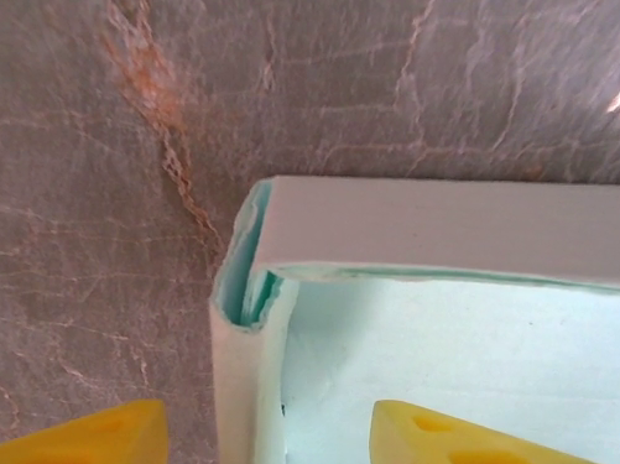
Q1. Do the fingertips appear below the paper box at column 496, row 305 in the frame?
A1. Yes

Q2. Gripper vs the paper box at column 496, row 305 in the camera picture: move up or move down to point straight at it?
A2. Up

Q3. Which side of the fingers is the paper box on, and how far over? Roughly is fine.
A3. 5 cm to the right

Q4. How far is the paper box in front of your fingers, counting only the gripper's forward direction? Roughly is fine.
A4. 2 cm

